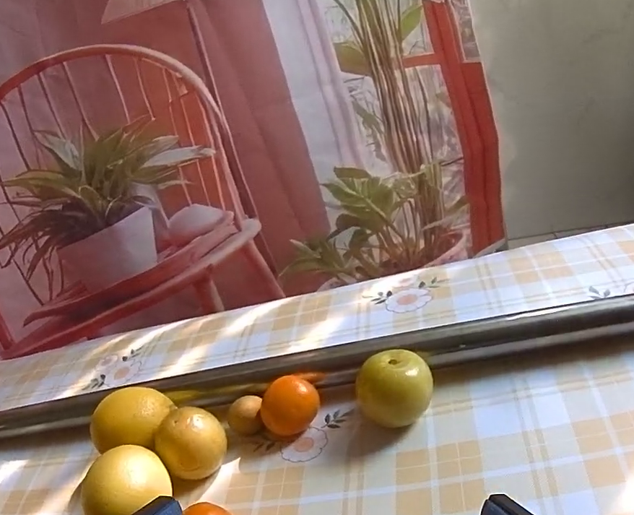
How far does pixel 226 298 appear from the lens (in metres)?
0.799

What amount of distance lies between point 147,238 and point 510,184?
95.6 cm

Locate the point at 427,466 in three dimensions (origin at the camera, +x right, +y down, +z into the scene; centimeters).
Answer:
(6.0, 11.2, 27.4)

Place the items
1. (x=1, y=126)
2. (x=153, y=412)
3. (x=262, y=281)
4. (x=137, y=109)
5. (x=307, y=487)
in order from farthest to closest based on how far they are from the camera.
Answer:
(x=262, y=281)
(x=137, y=109)
(x=1, y=126)
(x=153, y=412)
(x=307, y=487)

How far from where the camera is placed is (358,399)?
0.307 metres

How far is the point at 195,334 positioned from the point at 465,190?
634 millimetres

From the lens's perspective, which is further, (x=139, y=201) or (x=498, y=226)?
(x=498, y=226)

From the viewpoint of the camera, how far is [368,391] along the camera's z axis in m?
0.299

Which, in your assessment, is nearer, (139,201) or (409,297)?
(409,297)

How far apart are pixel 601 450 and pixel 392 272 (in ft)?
2.282

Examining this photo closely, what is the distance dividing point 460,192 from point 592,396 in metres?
0.710

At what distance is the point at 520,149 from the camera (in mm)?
1280

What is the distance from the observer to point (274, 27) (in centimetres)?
72.7

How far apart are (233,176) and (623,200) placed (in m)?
1.057

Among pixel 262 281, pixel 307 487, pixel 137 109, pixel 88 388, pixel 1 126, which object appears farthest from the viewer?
pixel 262 281

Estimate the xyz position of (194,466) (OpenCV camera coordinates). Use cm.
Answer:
(-7.5, 12.3, 30.0)

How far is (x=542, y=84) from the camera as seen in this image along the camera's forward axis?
1.203m

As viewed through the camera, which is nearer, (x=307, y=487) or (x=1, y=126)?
(x=307, y=487)

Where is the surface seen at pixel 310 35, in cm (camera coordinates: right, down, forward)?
(-1.2, -33.3, 75.6)

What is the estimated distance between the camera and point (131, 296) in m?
0.726

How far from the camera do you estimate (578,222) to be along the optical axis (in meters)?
1.333

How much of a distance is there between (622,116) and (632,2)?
31.0 cm

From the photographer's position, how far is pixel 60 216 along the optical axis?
0.657 m
